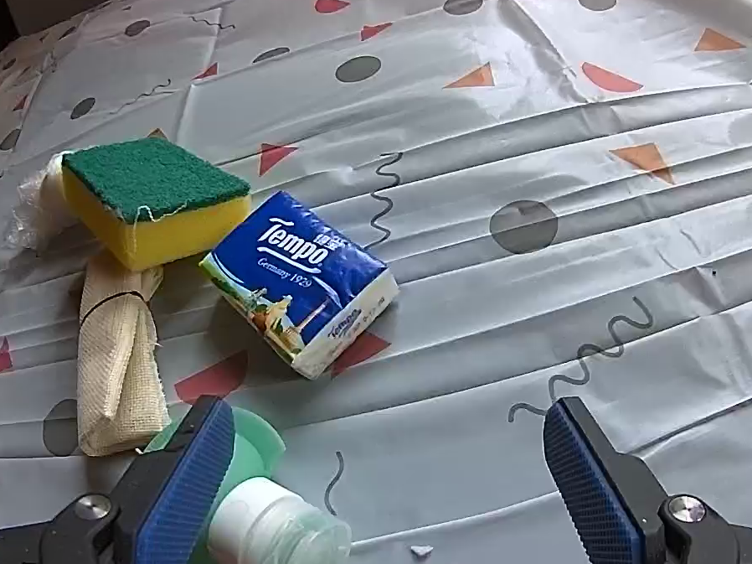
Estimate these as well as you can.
In a coordinate system for this image where y increases upward, would the tissue pack get a higher y value than the sponge?
Answer:
no
If someone behind the camera can't find the green brush bottle at (266, 526), should I say check to the right or left of the beige cloth roll?
Answer:
right
In the camera's image, would moving the tissue pack straight to the right head it toward the beige cloth roll?
Answer:
no
Sweeping your gaze from the left side of the picture, which of the tissue pack or the sponge would you notice later?
Answer:
the tissue pack
Does the sponge fail to be nearer the lens than the green brush bottle at (266, 526)?
Answer:
yes
To narrow the gap between the sponge and the green brush bottle at (266, 526) by nudging only the green brush bottle at (266, 526), which side of the green brush bottle at (266, 526) do you touch, right or left, in the camera's view?
Answer:
right
